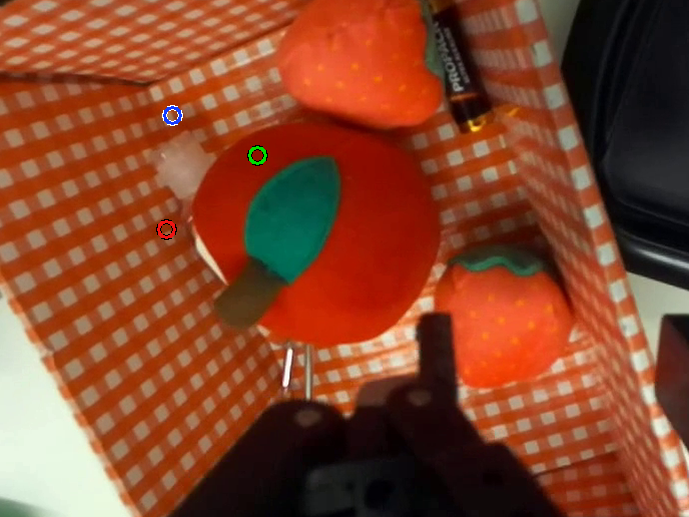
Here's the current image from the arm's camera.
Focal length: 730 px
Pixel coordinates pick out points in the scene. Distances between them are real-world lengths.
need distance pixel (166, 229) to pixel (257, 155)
Approximately 83 mm
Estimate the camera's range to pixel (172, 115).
Approximately 311 mm
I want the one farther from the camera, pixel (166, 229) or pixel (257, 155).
Pixel (166, 229)
